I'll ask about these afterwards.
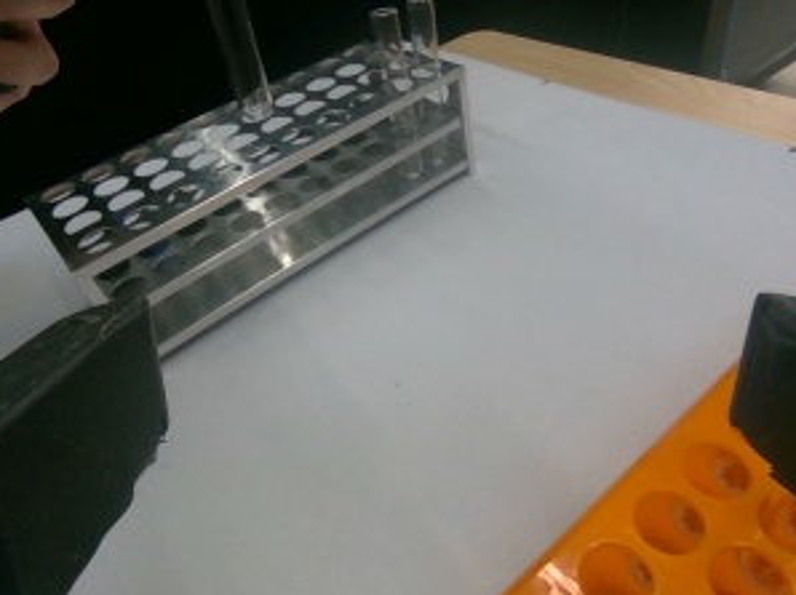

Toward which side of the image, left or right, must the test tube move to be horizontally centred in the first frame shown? right
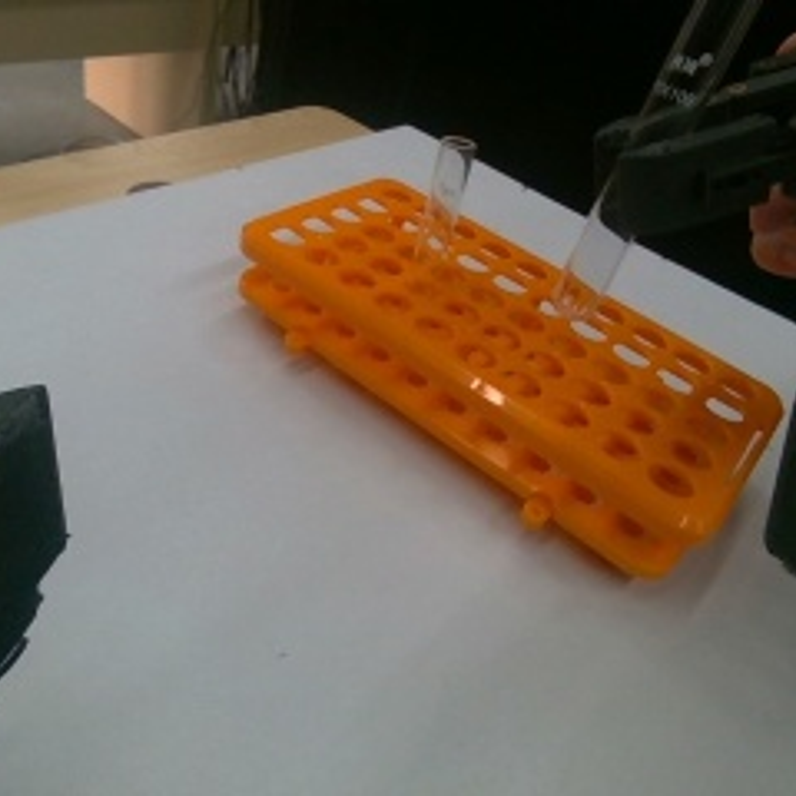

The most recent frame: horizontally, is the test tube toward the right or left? right
